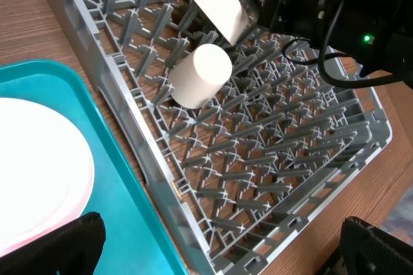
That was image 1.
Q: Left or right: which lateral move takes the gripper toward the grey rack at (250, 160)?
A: right
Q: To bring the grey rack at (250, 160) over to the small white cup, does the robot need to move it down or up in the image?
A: up
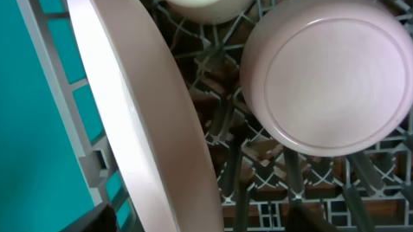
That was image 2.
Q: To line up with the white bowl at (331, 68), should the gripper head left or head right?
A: right
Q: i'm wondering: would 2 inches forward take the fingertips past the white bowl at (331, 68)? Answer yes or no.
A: no
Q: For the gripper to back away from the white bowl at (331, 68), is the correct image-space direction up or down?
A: down
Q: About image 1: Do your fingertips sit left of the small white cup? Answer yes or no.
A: no
